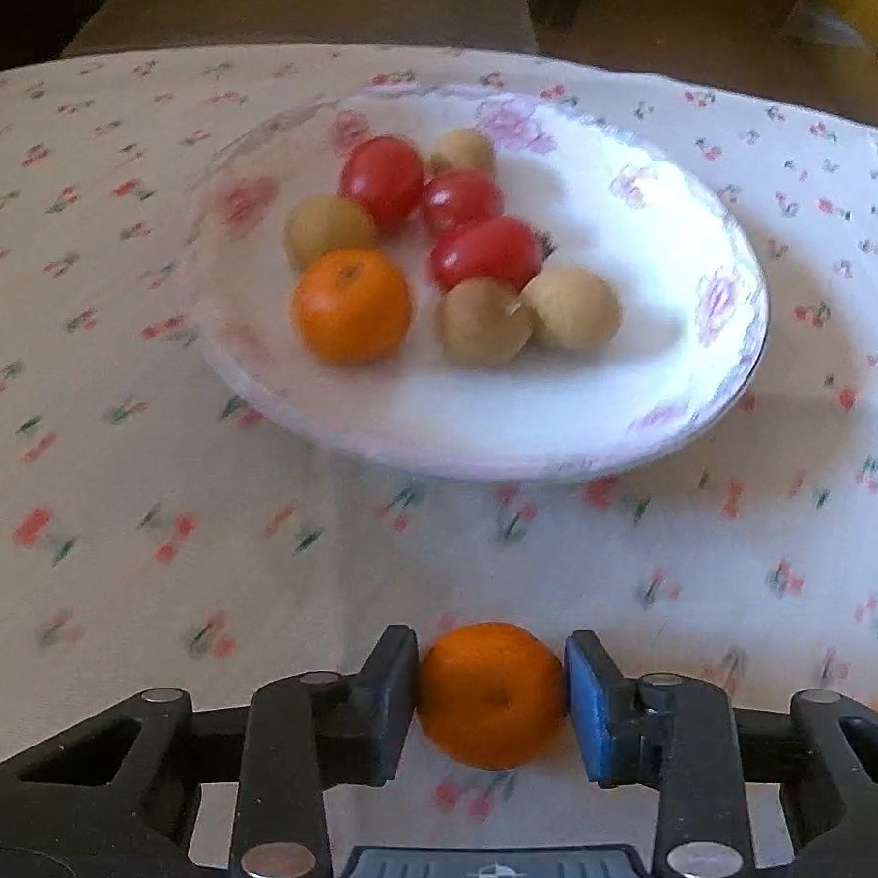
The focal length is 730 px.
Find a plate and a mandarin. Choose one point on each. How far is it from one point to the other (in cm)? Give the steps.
Plate: pixel (721, 369), depth ≈ 20.3 cm
Mandarin: pixel (491, 695), depth ≈ 13.8 cm
Difference across the image ≈ 10.0 cm
Depth difference = 20.3 − 13.8 = 6.5 cm
Distance = √(difference across the image² + depth difference²) = √(10.0² + 6.5²) = 11.9 cm
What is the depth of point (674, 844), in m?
0.063
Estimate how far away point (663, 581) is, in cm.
19.8
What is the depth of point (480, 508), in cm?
20.0
